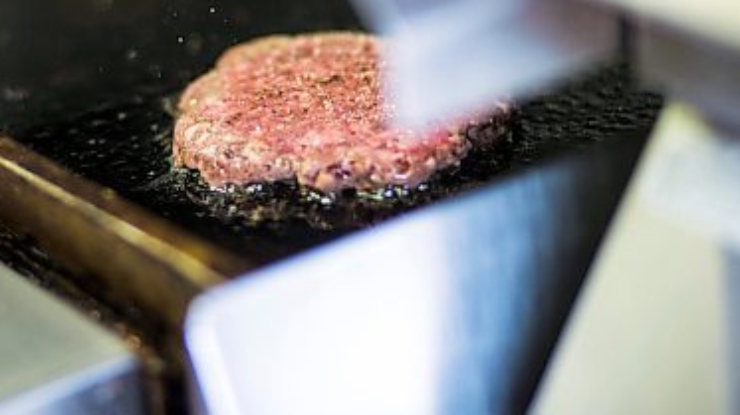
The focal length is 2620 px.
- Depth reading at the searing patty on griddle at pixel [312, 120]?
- 84.8 cm
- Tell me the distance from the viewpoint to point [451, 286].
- 78.2 cm
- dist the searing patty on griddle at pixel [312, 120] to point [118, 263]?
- 9.5 cm
